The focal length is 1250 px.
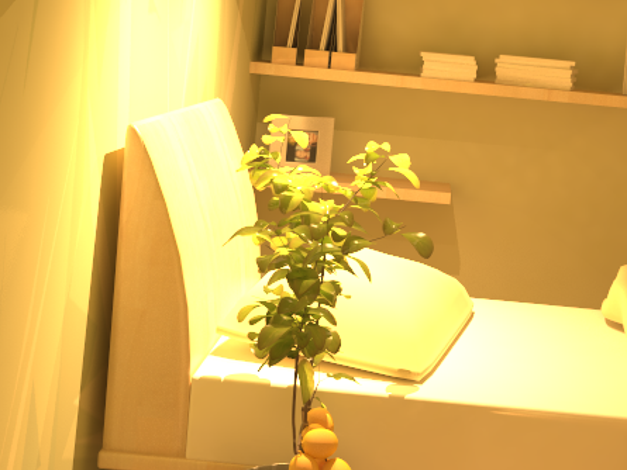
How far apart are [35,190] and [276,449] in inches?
32.0

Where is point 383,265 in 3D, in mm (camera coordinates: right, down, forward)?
(176, 75, 3115)

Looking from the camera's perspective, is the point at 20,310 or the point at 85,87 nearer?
the point at 20,310

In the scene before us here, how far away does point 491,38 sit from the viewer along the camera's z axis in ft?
15.1

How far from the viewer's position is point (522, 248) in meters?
4.73

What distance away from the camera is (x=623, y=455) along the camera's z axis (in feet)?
8.46

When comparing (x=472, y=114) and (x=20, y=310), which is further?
(x=472, y=114)

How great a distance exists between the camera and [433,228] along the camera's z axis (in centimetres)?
475

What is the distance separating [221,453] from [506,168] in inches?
91.7

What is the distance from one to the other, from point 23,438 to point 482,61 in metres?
2.81

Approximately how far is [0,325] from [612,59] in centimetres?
309

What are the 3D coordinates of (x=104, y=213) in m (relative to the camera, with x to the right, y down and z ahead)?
(-0.43, -0.05, 2.64)

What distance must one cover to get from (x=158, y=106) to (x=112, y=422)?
2.56 ft

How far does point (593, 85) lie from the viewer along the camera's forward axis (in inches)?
181

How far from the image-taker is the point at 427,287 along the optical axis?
3.09m

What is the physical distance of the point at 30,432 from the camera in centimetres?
230

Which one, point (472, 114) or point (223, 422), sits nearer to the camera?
point (223, 422)

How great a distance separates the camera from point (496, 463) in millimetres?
2608

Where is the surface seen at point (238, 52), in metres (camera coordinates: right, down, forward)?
(-0.25, -0.61, 4.14)

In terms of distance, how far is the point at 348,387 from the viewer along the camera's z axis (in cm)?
263

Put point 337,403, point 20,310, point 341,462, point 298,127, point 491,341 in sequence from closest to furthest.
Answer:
1. point 20,310
2. point 341,462
3. point 337,403
4. point 491,341
5. point 298,127

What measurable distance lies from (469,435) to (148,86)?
1075mm

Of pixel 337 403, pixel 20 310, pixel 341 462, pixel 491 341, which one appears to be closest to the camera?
pixel 20 310
